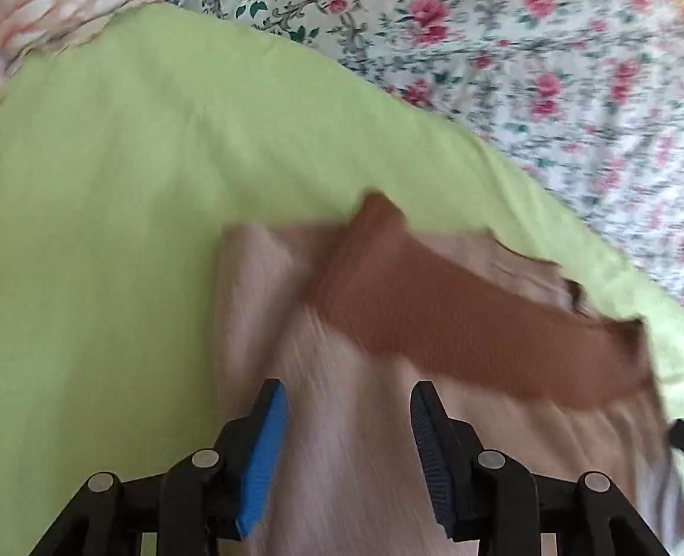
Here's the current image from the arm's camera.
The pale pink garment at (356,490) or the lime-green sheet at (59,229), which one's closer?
pale pink garment
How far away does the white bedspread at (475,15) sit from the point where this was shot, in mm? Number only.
237
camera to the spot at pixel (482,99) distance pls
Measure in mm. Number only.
308
